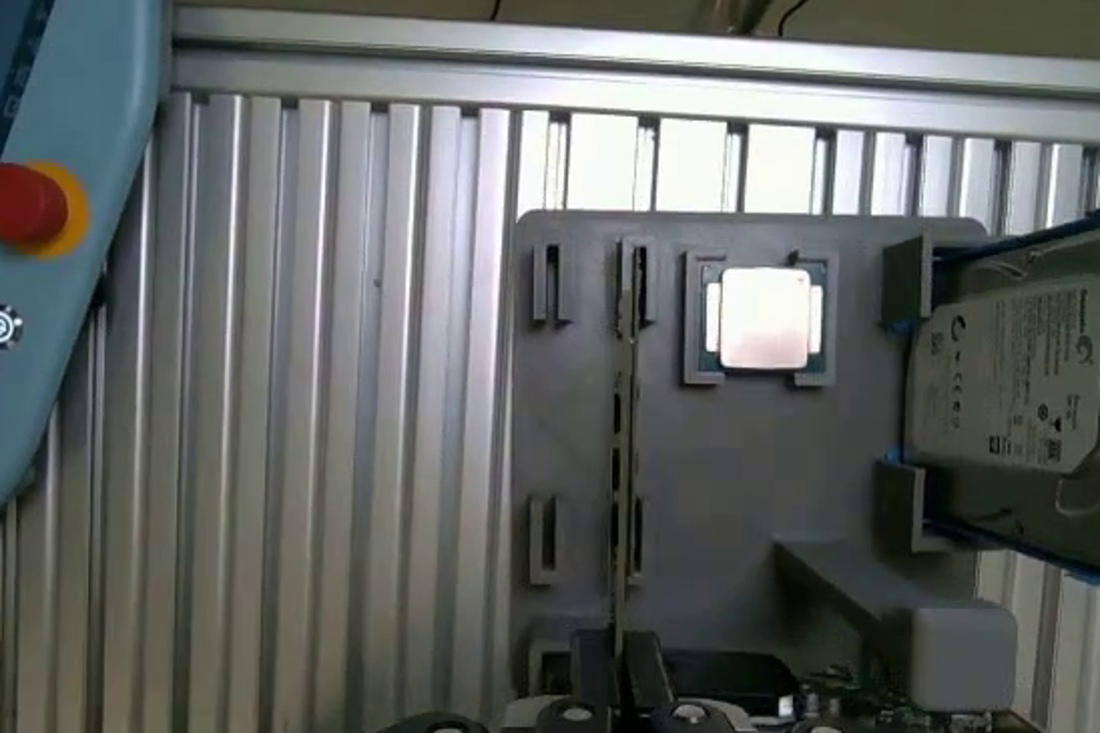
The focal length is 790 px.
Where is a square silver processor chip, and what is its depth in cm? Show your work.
Position in the image: (765, 304)
Edge pixels: (760, 268), (760, 368)
Size in the image = 368 − 268 = 100 px
Actual size ≈ 4.2 cm
Depth = focal length × actual size / size in the image = 790 × 4.2 / 100 = 33.2 cm
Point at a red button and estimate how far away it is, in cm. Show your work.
Position in the image: (17, 203)
Edge pixels: (19, 165), (19, 243)
Size in the image = 243 − 165 = 78 px
Actual size ≈ 2.8 cm
Depth = focal length × actual size / size in the image = 790 × 2.8 / 78 = 28.4 cm
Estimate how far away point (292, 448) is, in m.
0.354
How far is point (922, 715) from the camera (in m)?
0.284
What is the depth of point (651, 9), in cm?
115.4
